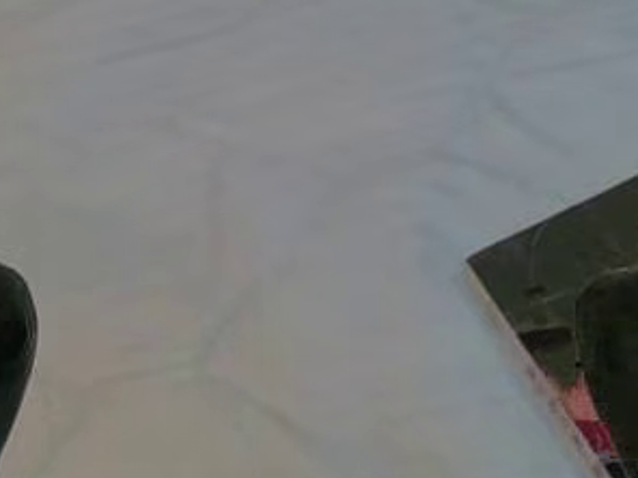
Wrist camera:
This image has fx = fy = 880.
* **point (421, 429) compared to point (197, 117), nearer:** Point (421, 429).
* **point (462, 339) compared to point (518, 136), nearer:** Point (462, 339).
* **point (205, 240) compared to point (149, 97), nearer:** Point (205, 240).
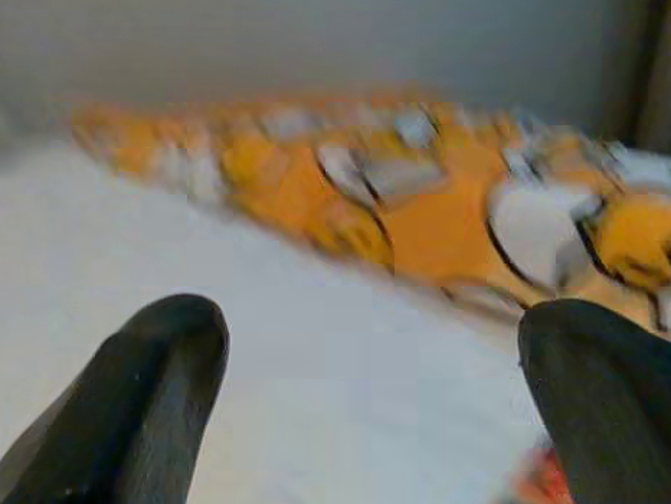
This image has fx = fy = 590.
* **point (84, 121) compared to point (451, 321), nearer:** Point (451, 321).
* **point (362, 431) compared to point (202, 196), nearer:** Point (362, 431).
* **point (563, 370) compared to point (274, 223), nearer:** Point (563, 370).
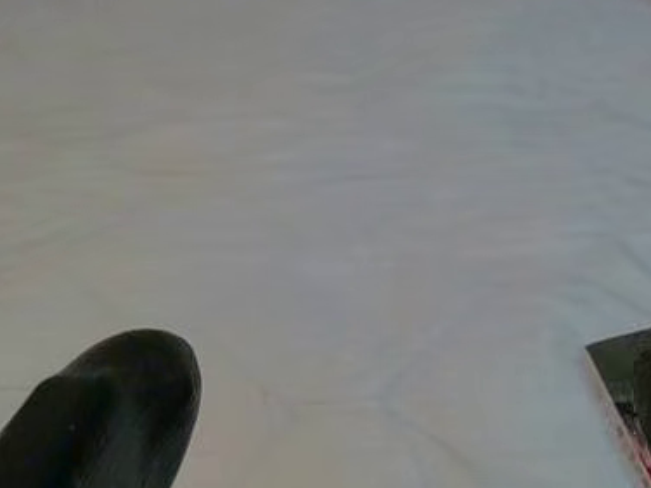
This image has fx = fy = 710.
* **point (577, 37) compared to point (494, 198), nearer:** Point (494, 198).
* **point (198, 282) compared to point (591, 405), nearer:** Point (591, 405).
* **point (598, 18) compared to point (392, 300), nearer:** Point (392, 300).
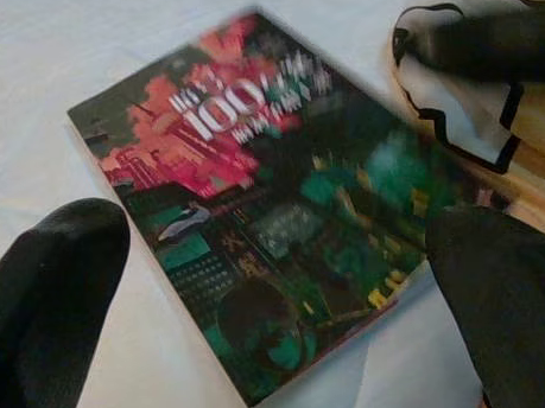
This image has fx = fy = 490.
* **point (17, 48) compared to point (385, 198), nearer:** Point (385, 198).
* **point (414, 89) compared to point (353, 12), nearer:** Point (414, 89).
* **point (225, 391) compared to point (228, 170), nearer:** Point (225, 391).
